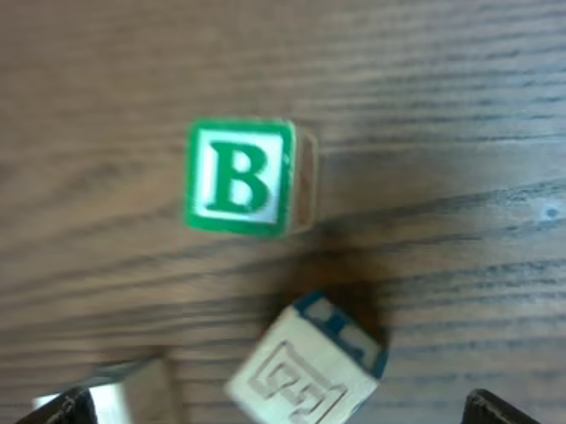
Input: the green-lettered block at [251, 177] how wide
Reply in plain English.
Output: In reality, the green-lettered block at [251, 177] is 3.5 cm wide.
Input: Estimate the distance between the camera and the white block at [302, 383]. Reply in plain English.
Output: The distance from the camera to the white block at [302, 383] is 12.7 cm.
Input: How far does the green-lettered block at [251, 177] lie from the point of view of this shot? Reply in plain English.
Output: From the viewpoint of this photo, the green-lettered block at [251, 177] is 12.8 cm away.
